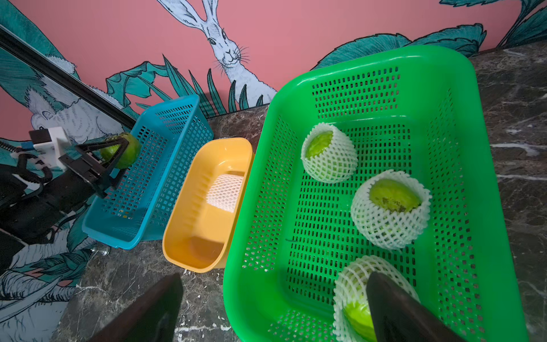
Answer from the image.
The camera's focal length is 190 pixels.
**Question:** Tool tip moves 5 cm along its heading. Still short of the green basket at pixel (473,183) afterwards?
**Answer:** Yes

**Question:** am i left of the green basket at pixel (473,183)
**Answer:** Yes

